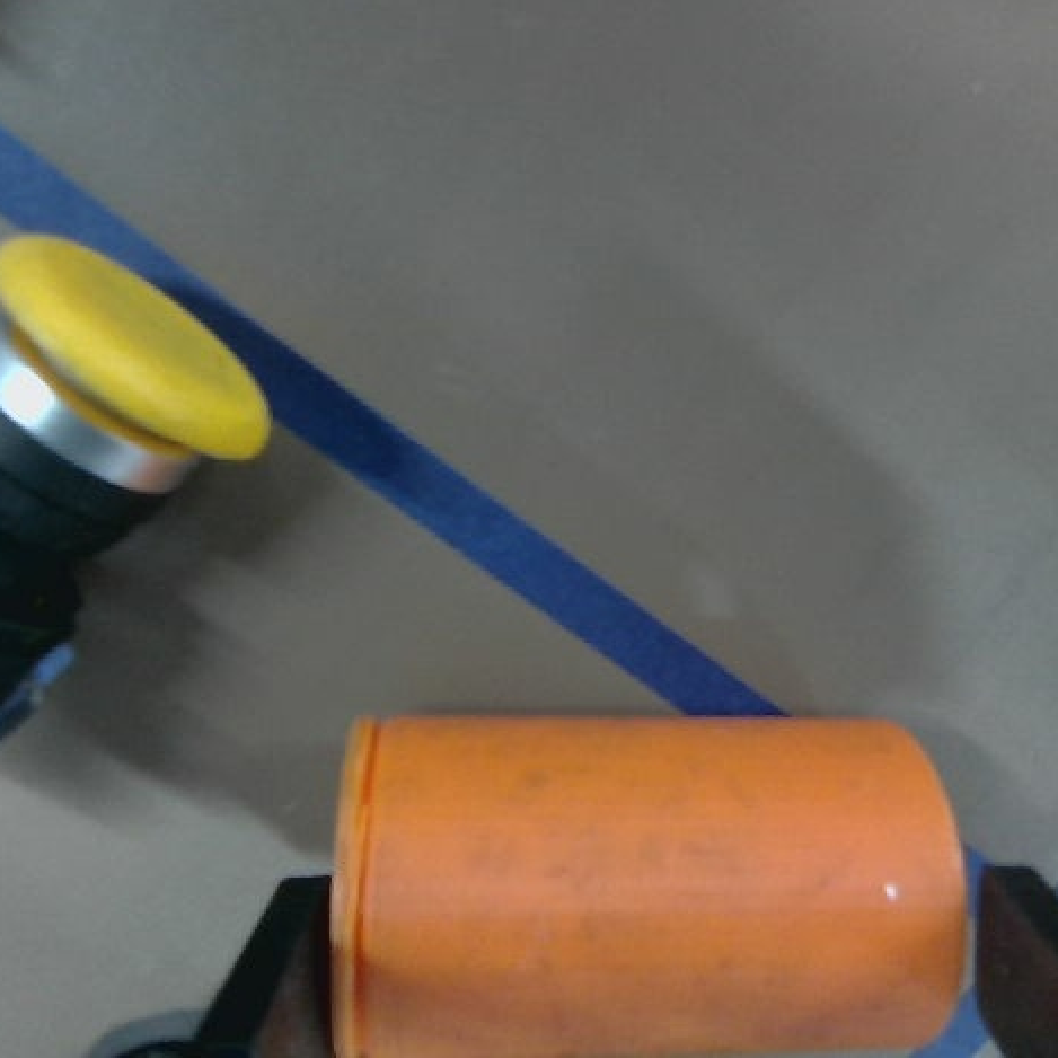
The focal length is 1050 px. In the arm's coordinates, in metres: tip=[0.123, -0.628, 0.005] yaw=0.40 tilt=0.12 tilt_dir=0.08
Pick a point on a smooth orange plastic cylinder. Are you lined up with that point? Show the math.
Smooth orange plastic cylinder: pixel (558, 887)
Where the gripper would land: (648, 895)
Error right in the picture ≈ -0.016 m
Error up in the picture ≈ 0.016 m
Picture right, in the arm's axes = (cos(yaw), sin(yaw)) = (cos(0.40), sin(0.40)) = (0.921, 0.389)
Picture up, in the arm's axes = (-sin(yaw), cos(yaw)) = (-0.389, 0.921)
Move = error right × picture right + error up × picture up = -0.016 × (0.921, 0.389) + 0.016 × (-0.389, 0.921) = (-0.021, 0.009) m
Goal = tip + move = (0.123, -0.628) + (-0.021, 0.009) = (0.102, -0.619) m
Length of the move = √((-0.021)² + 0.009²) = 0.023 m
Lined up (within 0.02 m)? 0.023 ≥ 0.02, so no
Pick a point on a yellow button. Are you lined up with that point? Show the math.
Yellow button: pixel (102, 325)
Where the gripper would land: (648, 895)
Error right in the picture ≈ -0.068 m
Error up in the picture ≈ 0.086 m
Picture right, in the arm's axes = (cos(yaw), sin(yaw)) = (cos(0.40), sin(0.40)) = (0.921, 0.389)
Picture up, in the arm's axes = (-sin(yaw), cos(yaw)) = (-0.389, 0.921)
Move = error right × picture right + error up × picture up = -0.068 × (0.921, 0.389) + 0.086 × (-0.389, 0.921) = (-0.096, 0.053) m
Goal = tip + move = (0.123, -0.628) + (-0.096, 0.053) = (0.027, -0.575) m
Length of the move = √((-0.096)² + 0.053²) = 0.110 m
Lined up (within 0.02 m)? 0.110 ≥ 0.02, so no
